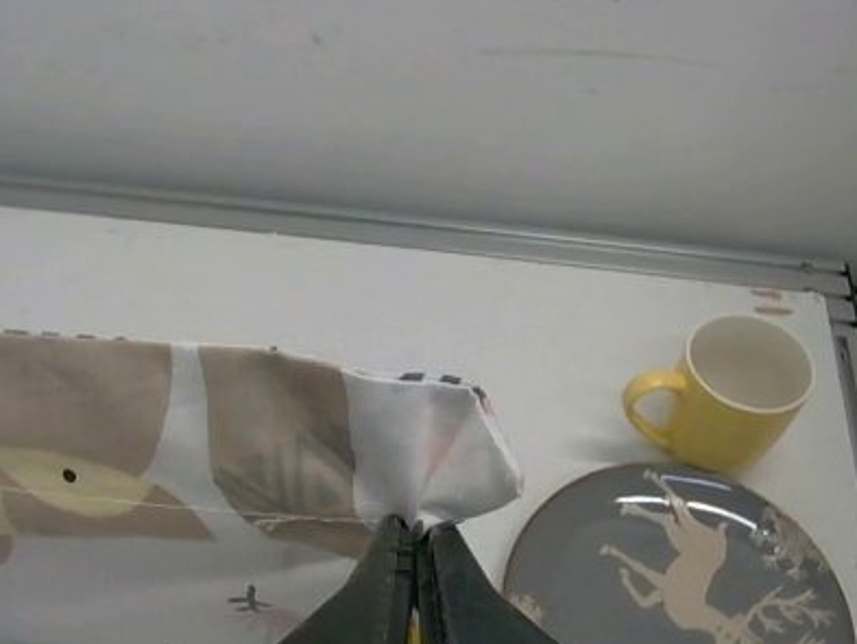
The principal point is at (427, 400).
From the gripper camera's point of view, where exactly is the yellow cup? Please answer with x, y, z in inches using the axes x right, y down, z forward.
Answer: 8.2, -0.4, 22.5
